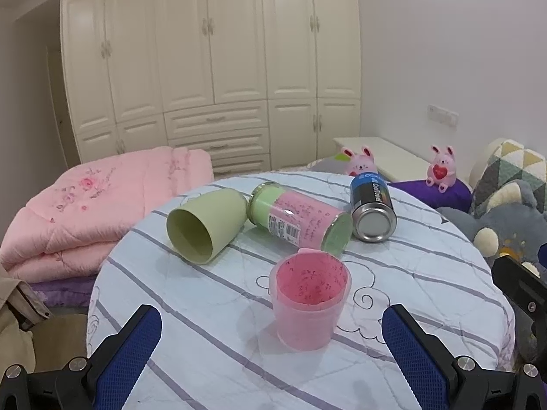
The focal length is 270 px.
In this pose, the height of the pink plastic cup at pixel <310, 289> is 6 centimeters.
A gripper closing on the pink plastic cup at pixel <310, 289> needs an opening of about 6 centimeters.
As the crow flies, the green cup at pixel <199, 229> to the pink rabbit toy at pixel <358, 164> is 54 centimeters.
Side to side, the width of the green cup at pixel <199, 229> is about 7 centimeters.
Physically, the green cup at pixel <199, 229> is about 12 centimeters in length.
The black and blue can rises 6 centimeters from the work surface.
